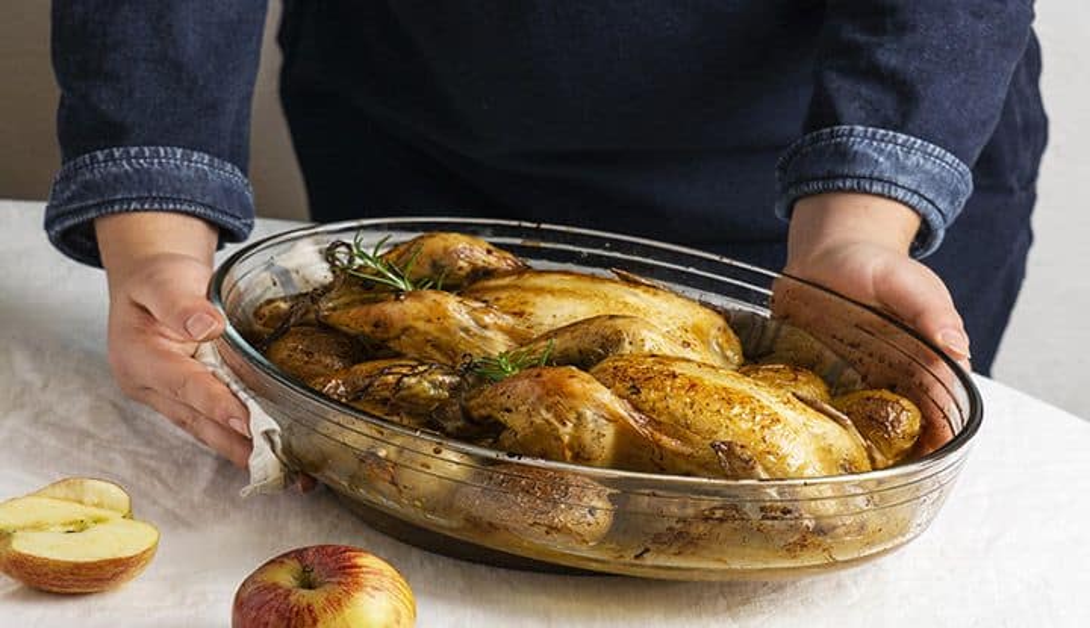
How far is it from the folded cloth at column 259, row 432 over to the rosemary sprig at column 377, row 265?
Approximately 13 cm.

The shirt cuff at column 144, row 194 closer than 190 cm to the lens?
yes

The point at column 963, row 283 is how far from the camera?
Somewhere near 168 cm.

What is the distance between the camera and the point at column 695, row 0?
144 cm.

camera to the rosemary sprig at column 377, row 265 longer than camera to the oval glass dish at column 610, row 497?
yes

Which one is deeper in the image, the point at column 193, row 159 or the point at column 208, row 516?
The more distant is the point at column 193, row 159.

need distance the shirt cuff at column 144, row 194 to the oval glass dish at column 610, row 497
It comes to 42 cm.

